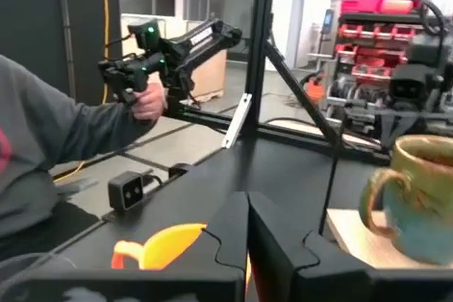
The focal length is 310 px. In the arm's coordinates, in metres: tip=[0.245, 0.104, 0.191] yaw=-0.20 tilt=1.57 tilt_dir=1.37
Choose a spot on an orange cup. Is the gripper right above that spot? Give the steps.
Orange cup: at (170, 245)
Spot straight below the gripper: below the picture
Error right in the picture ≈ -0.043 m
Error up in the picture ≈ 0.128 m
Picture right, in the arm's axes = (cos(yaw), sin(yaw)) = (cos(-0.20), sin(-0.20)) = (0.980, -0.199)
Picture up, in the arm's axes = (-sin(yaw), cos(yaw)) = (0.199, 0.980)
Move = error right · picture right + error up · picture up = -0.043 · (0.980, -0.199) + 0.128 · (0.199, 0.980) = (-0.017, 0.134) m
Goal = tip + move = (0.245, 0.104) + (-0.017, 0.134) = (0.228, 0.238) m
Length of the move = √((-0.017)² + 0.134²) = 0.135 m
Lined up (within 0.02 m)? 0.135 ≥ 0.02, so no
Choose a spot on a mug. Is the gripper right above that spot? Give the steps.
Mug: at (444, 202)
Spot straight below the gripper: below the picture
Error right in the picture ≈ 0.198 m
Error up in the picture ≈ 0.144 m
Picture right, in the arm's axes = (cos(yaw), sin(yaw)) = (cos(-0.20), sin(-0.20)) = (0.980, -0.199)
Picture up, in the arm's axes = (-sin(yaw), cos(yaw)) = (0.199, 0.980)
Move = error right · picture right + error up · picture up = 0.198 · (0.980, -0.199) + 0.144 · (0.199, 0.980) = (0.223, 0.102) m
Goal = tip + move = (0.245, 0.104) + (0.223, 0.102) = (0.468, 0.206) m
Length of the move = √(0.223² + 0.102²) = 0.245 m
Lined up (within 0.02 m)? 0.245 ≥ 0.02, so no
